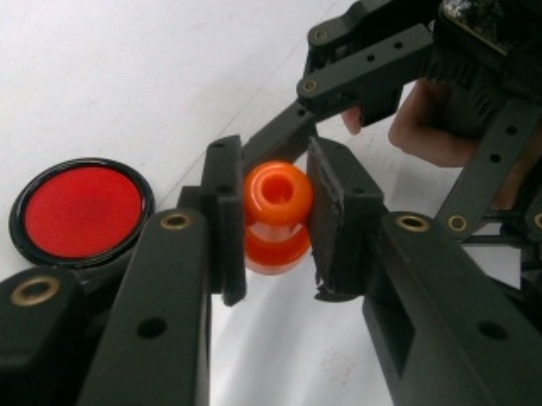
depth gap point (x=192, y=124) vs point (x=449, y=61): 106 mm
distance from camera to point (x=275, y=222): 103 mm
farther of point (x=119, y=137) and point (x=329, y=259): point (x=119, y=137)
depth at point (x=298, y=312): 181 mm
